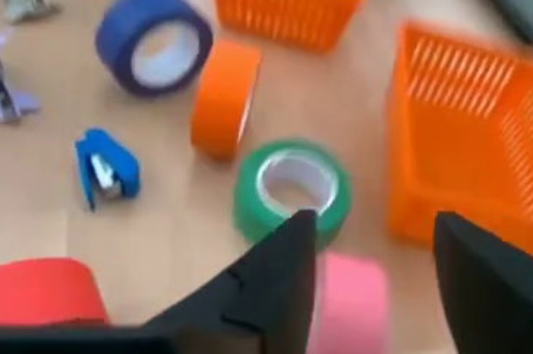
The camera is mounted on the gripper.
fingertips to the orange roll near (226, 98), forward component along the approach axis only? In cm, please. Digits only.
13.9
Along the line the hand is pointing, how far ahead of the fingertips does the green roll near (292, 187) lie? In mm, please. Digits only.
156
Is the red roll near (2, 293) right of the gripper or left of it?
left
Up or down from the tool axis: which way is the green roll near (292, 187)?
down
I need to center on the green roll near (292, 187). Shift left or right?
left
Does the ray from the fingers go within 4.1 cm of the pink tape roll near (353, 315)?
Nope.
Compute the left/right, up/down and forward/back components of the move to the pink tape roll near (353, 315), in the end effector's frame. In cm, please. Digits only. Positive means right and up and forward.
(-0.4, -6.0, 4.5)
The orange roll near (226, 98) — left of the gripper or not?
Yep.
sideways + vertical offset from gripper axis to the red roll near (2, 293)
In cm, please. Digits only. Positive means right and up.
(-11.2, -3.5)
